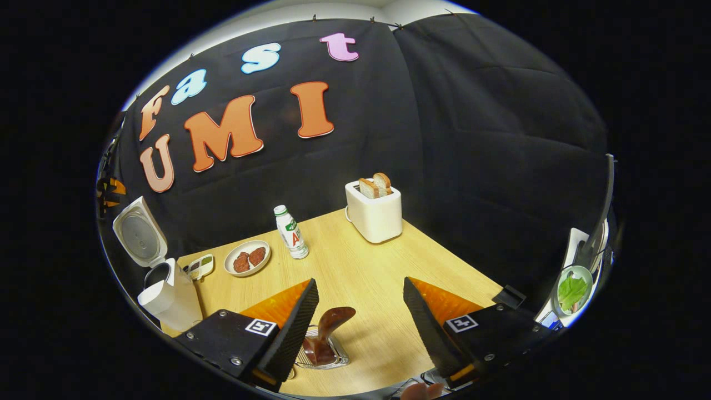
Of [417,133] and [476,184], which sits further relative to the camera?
[417,133]

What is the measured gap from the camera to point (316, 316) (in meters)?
0.306

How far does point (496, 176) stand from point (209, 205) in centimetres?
127.9

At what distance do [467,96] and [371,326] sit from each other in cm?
94.6

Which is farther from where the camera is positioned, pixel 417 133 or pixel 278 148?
pixel 417 133

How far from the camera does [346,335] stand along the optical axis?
0.253 m

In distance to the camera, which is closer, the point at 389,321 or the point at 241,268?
the point at 389,321

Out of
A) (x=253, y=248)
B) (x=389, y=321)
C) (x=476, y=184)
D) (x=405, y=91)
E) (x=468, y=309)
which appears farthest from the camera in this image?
(x=405, y=91)

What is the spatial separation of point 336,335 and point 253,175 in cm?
72.9

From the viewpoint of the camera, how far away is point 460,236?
2.623 feet

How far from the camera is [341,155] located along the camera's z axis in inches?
30.66

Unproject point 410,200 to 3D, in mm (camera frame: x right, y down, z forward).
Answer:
(309, -18, 1006)

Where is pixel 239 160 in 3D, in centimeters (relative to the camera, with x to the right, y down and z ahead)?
(-50.5, -21.0, 61.9)

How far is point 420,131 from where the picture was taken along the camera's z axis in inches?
33.83

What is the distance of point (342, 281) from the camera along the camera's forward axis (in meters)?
0.403

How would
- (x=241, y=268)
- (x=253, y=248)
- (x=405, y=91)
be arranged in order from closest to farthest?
(x=241, y=268) < (x=253, y=248) < (x=405, y=91)

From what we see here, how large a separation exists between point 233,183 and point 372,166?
2.188 ft

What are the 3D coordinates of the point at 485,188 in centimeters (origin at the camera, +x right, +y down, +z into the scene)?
(54.4, -7.5, 61.6)

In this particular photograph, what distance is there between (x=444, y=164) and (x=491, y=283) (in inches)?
26.37

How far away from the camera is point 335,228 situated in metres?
0.646

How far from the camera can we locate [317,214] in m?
0.856

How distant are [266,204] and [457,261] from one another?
781 mm

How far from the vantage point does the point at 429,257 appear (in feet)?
1.375
